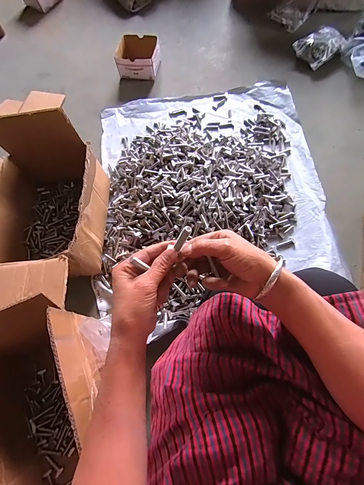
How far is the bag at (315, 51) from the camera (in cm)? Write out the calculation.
Edges: (299, 59), (337, 30)
True size ≈ 18.2 cm
Apparent size = √((337 - 299)² + (59 - 30)²) = 48 px
Focal length ≈ 260 px
Distance = focal length × true size / apparent size = 260 × 18.2 / 48 = 98.6 cm
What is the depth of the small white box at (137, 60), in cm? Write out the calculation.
Edges: (137, 34), (137, 80)
True size ≈ 17.8 cm
Apparent size = 80 - 34 = 46 px
Distance = focal length × true size / apparent size = 260 × 17.8 / 46 = 100.6 cm
